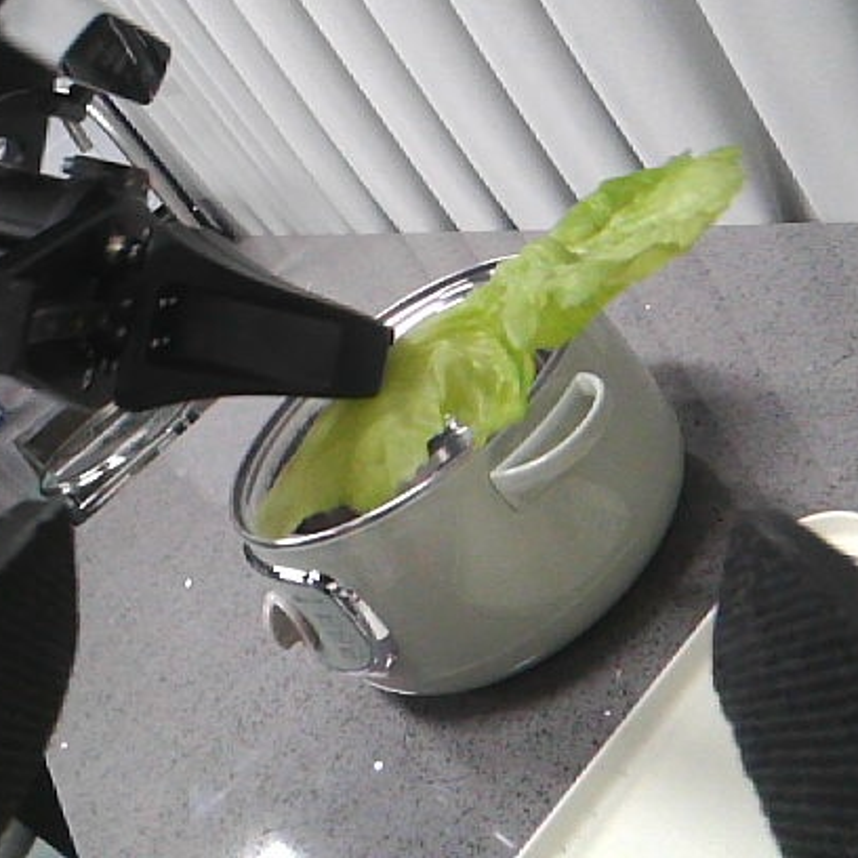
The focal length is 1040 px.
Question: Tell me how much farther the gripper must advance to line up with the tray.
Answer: Close to 238 mm.

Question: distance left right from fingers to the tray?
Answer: About 112 mm right.

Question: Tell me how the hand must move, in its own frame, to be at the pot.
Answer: 23 mm right, 228 mm down and 320 mm forward, gripper frame.

